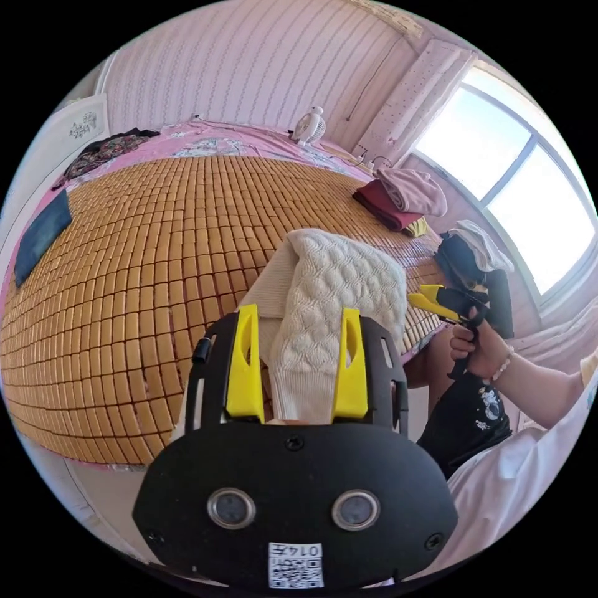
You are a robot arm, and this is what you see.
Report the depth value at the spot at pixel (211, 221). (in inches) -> Approx. 12.6in.
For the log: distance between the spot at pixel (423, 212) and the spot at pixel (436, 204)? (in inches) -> Approx. 4.0in.
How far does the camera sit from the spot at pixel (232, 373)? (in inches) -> Approx. 2.8in.
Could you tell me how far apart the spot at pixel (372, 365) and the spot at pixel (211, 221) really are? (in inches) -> Approx. 15.3in.
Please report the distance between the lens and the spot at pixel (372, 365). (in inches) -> Approx. 3.0in.
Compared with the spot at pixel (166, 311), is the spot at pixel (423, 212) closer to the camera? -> No.
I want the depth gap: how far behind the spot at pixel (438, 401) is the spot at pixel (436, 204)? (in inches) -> Approx. 9.9in.
